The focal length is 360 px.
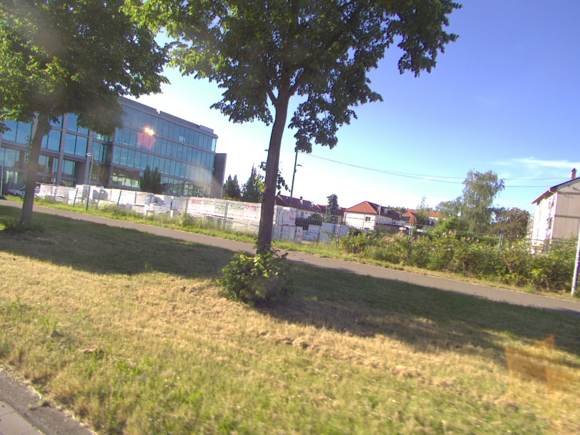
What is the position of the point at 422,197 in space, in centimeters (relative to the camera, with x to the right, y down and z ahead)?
(1192, -177, 3248)

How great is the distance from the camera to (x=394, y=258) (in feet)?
53.1

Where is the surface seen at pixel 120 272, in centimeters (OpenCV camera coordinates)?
(-394, 123, 821)

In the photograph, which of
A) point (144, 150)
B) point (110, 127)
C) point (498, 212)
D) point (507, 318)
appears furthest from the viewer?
point (144, 150)

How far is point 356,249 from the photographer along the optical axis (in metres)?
17.5

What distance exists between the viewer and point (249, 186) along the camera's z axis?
137 ft

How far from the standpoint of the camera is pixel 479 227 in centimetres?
4777

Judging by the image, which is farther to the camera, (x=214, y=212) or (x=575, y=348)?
(x=214, y=212)

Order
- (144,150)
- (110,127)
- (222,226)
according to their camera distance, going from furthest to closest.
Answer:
(144,150) → (222,226) → (110,127)

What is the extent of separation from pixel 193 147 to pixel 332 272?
68.9 meters

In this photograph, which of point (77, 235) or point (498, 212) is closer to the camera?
point (77, 235)

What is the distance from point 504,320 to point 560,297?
6.51 meters

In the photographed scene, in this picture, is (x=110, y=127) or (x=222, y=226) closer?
(x=110, y=127)

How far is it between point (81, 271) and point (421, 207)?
99.9 ft

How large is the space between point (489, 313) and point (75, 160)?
63.1 metres

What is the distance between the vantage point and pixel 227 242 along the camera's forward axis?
60.3 ft

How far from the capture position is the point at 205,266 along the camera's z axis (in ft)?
33.2

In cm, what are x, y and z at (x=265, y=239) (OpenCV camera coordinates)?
(-47, 41, 690)

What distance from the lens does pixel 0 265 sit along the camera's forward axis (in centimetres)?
701

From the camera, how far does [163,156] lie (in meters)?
69.4

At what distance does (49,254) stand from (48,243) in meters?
1.94

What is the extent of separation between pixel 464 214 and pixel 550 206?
12.4m

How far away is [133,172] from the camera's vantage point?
65.0 meters
